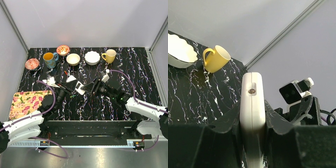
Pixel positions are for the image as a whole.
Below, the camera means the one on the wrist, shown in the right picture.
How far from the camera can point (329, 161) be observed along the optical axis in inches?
1.13

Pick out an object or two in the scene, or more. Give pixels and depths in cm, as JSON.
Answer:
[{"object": "remote control", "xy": [251, 91], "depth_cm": 9.9}]

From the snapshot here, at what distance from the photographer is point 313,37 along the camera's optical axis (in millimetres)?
796

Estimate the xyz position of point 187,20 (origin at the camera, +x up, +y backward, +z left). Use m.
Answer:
(0.269, -0.580, 0.272)

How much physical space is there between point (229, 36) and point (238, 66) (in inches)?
7.87

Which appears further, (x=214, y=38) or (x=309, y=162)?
(x=214, y=38)

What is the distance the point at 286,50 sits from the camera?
2.891 feet

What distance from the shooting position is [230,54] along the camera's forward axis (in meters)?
0.86

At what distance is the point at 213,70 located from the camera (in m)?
0.59

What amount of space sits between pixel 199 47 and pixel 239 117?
0.66m

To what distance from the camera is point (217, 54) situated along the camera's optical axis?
21.36 inches

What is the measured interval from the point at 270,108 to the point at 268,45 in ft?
2.88

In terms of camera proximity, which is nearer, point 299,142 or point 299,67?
point 299,142

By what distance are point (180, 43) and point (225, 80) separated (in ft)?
0.79

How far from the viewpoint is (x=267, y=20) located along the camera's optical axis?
770 mm

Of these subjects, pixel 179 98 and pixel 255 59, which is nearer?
pixel 179 98

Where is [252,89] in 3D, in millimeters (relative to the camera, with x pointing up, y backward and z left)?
(-4, -101, 0)

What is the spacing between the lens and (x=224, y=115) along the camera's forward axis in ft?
0.32
